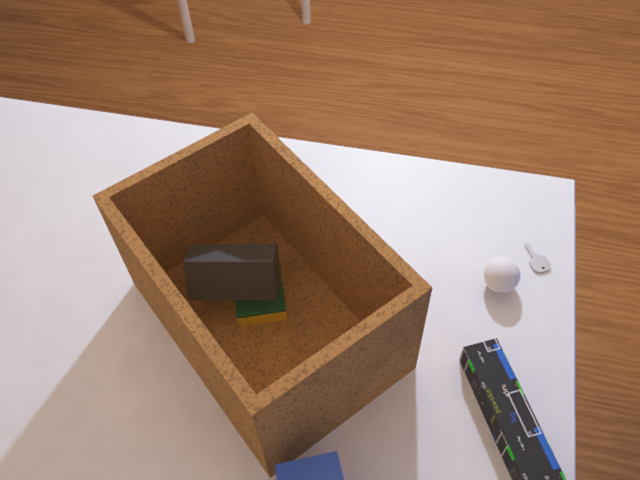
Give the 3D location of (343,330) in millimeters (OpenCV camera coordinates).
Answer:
(28, 106, 767)

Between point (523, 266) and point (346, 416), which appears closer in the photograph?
point (346, 416)

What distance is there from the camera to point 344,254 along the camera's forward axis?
0.705m

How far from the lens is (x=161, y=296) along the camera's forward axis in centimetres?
63.1

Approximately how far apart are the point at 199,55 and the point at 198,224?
1390mm

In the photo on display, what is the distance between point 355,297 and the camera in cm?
74.5

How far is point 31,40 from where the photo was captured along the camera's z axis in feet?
6.955

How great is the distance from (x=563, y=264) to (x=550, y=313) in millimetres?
76

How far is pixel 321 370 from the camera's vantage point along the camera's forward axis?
565mm

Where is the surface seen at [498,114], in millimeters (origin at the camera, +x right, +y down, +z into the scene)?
(506, -356, 1858)

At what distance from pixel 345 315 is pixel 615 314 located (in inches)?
36.95

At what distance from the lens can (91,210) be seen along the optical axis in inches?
35.02

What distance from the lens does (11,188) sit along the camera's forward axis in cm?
91.7

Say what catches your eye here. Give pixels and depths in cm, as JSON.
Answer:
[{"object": "key", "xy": [537, 261], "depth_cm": 81.6}]

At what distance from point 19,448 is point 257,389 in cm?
25.8

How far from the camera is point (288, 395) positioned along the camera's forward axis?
21.87 inches

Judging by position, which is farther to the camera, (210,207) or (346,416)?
(210,207)

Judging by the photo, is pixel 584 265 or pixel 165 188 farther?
pixel 584 265
